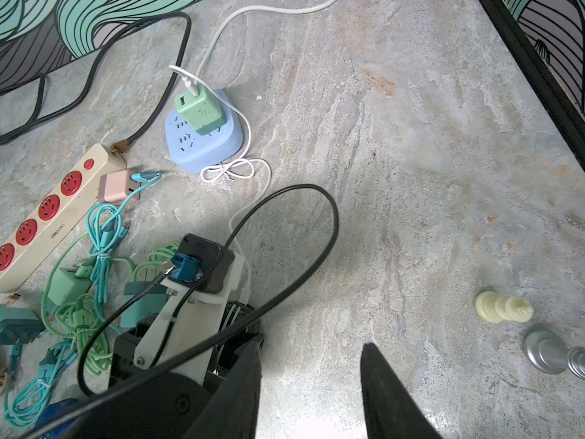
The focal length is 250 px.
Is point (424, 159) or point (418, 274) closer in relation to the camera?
point (418, 274)

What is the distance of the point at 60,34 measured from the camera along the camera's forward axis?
523 mm

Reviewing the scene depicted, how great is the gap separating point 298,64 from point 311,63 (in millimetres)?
20

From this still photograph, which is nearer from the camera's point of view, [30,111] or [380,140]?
[380,140]

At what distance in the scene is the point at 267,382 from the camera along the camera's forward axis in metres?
0.264

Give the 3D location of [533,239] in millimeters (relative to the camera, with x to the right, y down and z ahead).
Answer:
(244, 19, 234)

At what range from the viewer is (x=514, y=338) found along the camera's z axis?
217mm

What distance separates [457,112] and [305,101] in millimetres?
195

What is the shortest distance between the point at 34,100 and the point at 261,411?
0.688m

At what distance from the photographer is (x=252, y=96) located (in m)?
0.376

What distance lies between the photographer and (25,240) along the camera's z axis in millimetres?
378

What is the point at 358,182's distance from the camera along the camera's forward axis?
0.972 ft

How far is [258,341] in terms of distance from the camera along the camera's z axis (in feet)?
0.850

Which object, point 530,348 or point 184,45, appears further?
point 184,45

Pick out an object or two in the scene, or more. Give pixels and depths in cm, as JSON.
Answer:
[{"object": "green charger", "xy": [200, 110], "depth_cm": 30.5}, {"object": "blue power hub", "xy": [211, 152], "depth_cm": 33.6}]

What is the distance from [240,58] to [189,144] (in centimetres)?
17.1

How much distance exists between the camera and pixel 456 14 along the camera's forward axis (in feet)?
1.060

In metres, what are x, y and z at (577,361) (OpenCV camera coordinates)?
(0.205, 0.096, 0.165)
